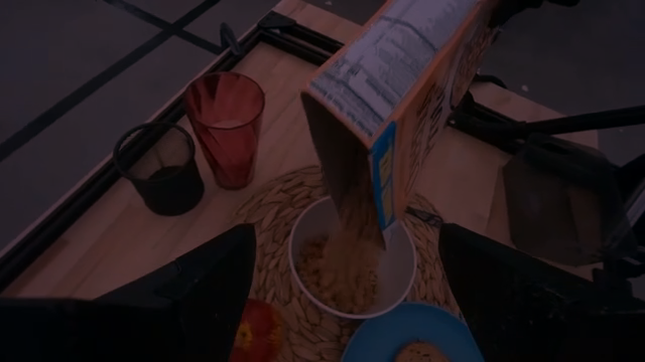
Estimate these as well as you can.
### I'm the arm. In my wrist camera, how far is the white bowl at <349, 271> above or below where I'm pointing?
down by 6.5 inches

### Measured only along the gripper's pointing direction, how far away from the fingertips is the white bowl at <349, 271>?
8.7 inches

